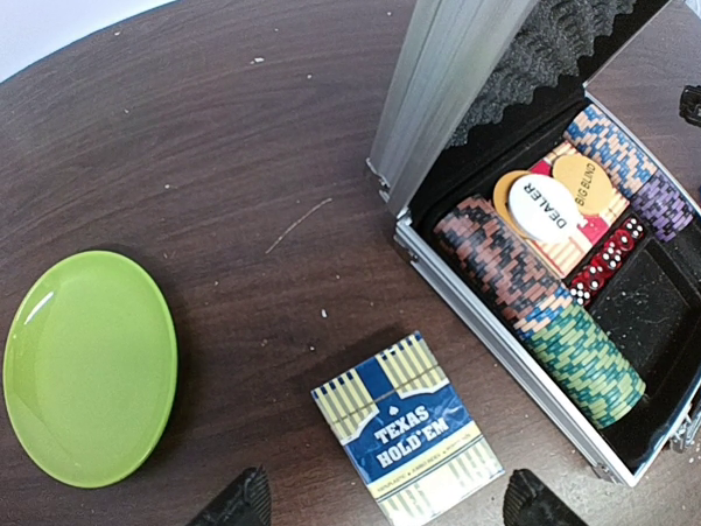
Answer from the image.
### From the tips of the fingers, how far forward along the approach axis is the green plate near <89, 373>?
Approx. 0.10 m

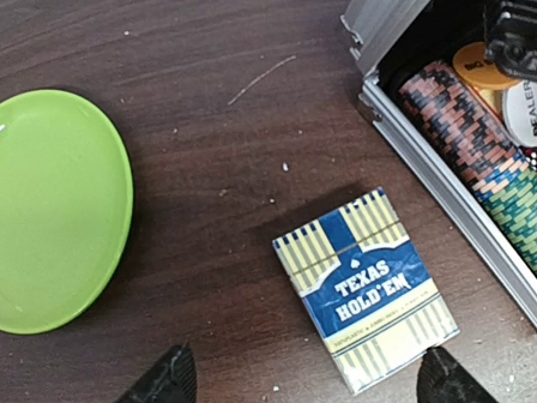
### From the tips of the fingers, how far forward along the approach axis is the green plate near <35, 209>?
Approx. 0.12 m

